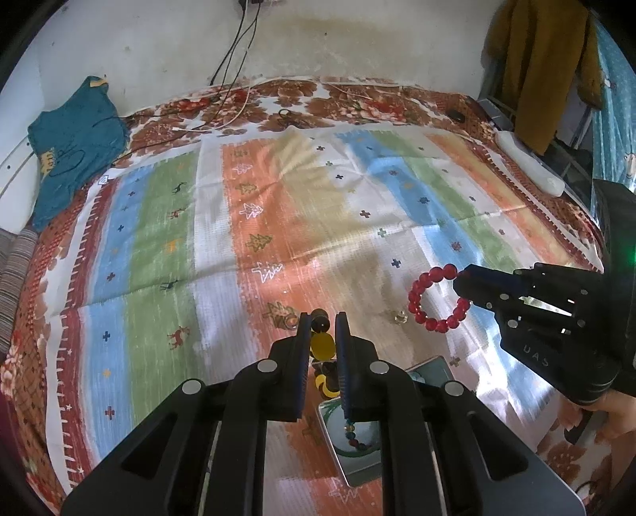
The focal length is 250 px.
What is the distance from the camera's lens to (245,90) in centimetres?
69.2

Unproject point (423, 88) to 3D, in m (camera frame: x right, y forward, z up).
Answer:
(0.476, 0.870, 0.821)

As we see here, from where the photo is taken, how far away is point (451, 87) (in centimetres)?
87.9

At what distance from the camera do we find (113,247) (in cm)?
32.5

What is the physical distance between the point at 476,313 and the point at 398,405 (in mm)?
350

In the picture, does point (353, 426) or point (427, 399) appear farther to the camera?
point (353, 426)

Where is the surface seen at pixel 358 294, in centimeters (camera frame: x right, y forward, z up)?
(5.0, 33.3, -4.5)

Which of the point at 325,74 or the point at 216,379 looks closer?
the point at 216,379

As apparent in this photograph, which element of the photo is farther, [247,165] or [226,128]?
[226,128]

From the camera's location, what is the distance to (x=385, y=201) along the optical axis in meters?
0.448

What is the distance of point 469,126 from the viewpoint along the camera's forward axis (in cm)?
80.9

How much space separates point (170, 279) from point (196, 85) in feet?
2.633

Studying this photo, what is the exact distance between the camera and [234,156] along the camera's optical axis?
0.498m

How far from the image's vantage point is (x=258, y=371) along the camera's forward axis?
71 mm

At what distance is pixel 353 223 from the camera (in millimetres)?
406

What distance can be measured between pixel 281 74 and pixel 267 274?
2.748 feet

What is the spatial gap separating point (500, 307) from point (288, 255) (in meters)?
0.285
